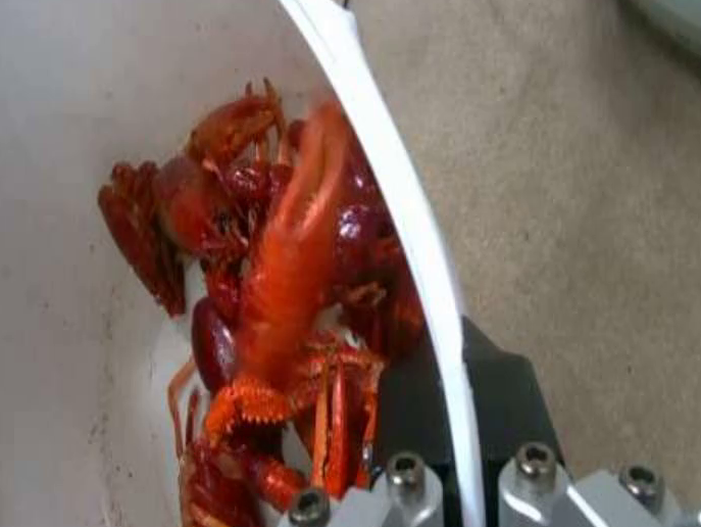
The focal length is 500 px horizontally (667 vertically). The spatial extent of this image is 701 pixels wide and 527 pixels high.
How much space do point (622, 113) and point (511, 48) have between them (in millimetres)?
209

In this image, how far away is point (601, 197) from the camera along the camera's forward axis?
710 millimetres

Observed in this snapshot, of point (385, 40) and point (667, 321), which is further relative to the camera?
point (385, 40)

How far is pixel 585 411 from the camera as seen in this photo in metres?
0.688

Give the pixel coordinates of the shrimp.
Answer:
[272, 316]

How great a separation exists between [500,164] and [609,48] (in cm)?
20.6

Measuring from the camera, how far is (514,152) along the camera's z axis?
807 mm

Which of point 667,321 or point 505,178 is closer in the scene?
point 667,321

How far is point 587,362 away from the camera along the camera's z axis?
2.273 ft

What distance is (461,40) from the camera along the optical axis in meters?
0.898

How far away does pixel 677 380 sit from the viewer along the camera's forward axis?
2.011ft

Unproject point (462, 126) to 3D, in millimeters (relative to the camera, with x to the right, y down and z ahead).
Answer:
(199, -178, 874)

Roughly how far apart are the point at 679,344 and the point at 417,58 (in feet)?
1.918

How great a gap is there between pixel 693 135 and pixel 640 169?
72mm

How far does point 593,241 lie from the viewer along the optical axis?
70.9 centimetres

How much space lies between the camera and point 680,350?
617 millimetres

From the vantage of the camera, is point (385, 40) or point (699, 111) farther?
point (385, 40)

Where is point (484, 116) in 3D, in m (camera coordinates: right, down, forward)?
(0.231, -0.186, 0.850)
